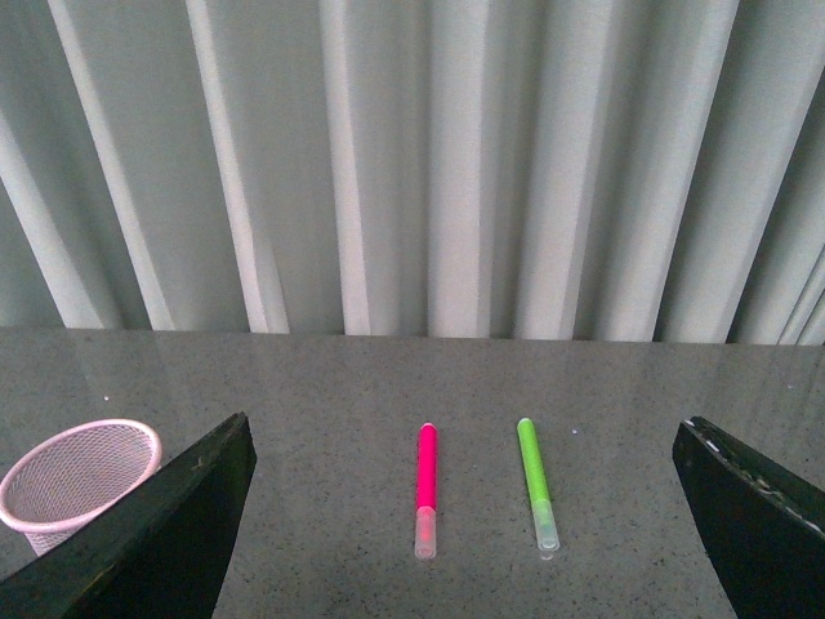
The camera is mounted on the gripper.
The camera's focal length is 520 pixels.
Question: 14 cm forward along the gripper axis — would that still leave it short of the pink pen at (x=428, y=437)? Answer yes or no.
Answer: Yes.

Question: In the gripper frame, how far must I translate up or down so I'm aligned with the pink pen? Tell me briefly.
Answer: It's 26.3 cm down.

